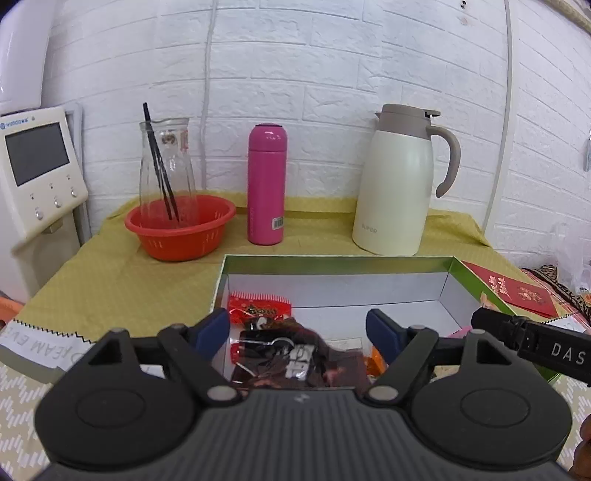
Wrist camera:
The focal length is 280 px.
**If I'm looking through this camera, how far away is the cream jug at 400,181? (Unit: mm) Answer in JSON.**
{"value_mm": 410}

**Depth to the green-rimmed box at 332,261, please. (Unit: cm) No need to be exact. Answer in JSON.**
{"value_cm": 29}

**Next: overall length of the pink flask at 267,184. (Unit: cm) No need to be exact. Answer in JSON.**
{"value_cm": 20}

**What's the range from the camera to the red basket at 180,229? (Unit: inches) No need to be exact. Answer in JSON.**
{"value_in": 13}

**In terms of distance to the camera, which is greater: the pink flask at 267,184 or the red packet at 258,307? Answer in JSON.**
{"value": "pink flask"}

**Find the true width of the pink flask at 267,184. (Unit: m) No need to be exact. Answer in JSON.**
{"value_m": 0.06}

